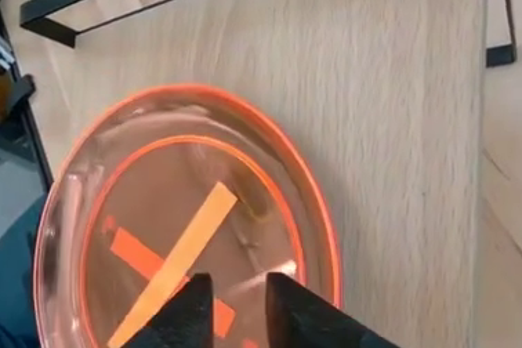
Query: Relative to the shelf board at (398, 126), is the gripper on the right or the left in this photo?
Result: Left.
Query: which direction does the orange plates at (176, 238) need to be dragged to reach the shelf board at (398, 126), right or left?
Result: Right.
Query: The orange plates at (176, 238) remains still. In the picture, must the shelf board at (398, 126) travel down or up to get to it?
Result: Down.
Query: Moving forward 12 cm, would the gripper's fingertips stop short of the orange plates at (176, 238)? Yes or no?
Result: No.
